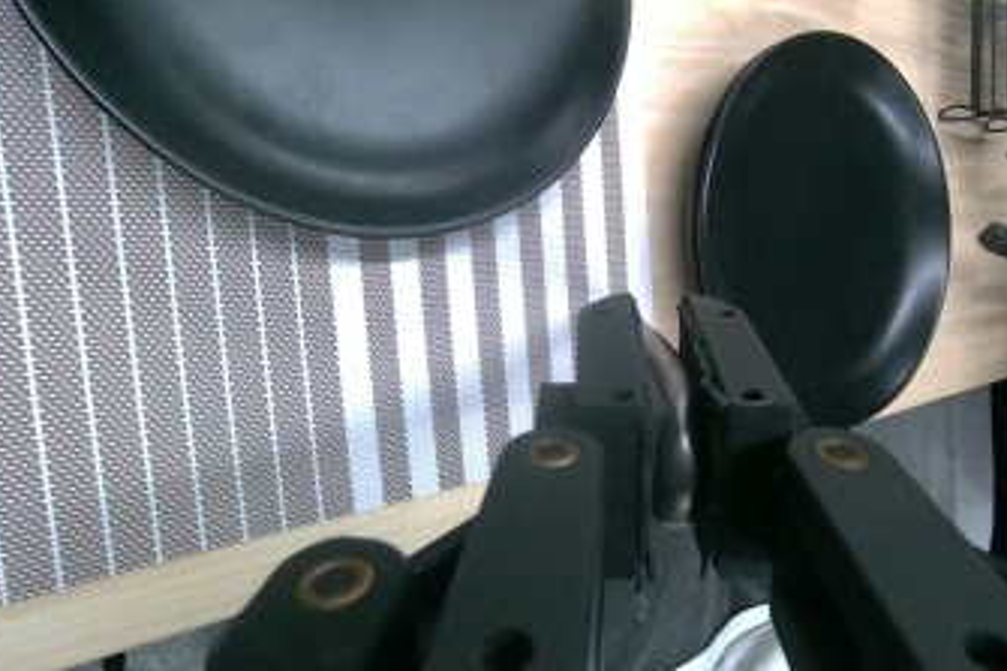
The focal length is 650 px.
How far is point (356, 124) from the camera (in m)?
0.24
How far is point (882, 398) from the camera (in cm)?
38.0
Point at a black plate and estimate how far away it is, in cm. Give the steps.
Position in the image: (374, 85)
Opposite edges: (91, 91), (614, 91)
Span in the image = 614 − 91 = 523 px
Physical span ≈ 17.9 cm
Depth = focal length × physical span / span in the image = 650 × 17.9 / 523 = 22.2 cm
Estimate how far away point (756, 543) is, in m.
0.08
